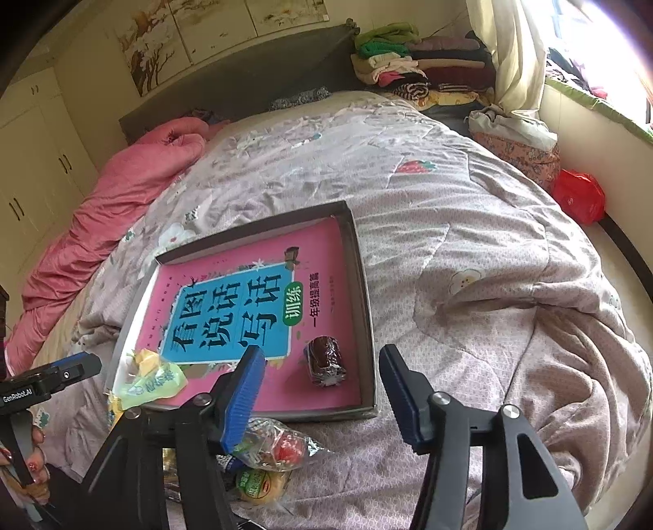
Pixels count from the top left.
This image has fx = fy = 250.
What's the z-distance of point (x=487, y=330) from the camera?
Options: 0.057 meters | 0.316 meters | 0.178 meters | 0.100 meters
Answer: 0.178 meters
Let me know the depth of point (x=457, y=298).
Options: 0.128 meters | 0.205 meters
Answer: 0.205 meters
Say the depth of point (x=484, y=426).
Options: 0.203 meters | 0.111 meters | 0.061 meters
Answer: 0.061 meters
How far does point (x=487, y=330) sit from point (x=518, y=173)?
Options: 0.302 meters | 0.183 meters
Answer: 0.302 meters
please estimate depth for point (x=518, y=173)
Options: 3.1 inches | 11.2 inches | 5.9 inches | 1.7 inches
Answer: 11.2 inches
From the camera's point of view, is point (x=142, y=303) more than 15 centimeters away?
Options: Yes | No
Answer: Yes
